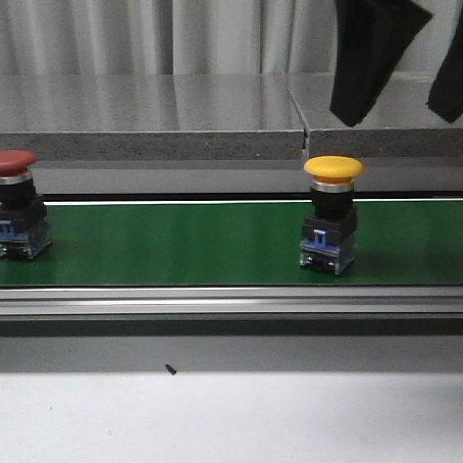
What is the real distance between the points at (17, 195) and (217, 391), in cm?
20.4
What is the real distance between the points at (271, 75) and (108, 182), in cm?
66.0
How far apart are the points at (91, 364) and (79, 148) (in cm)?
37.1
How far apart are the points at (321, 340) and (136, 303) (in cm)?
14.8
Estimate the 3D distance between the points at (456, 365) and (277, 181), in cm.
38.0
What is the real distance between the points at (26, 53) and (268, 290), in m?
1.252
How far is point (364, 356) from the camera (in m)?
0.373
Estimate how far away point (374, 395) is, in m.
0.335
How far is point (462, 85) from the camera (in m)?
0.312
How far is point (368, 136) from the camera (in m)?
0.634
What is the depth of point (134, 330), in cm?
40.8
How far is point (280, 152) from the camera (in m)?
0.646
